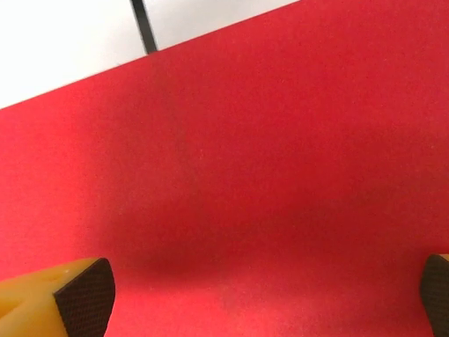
Operator: Euclidean distance, fingertips → the red paper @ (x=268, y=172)? No need to be exact. Answer in a sentence.
Robot: The red paper lies roughly 3cm from the fingertips.
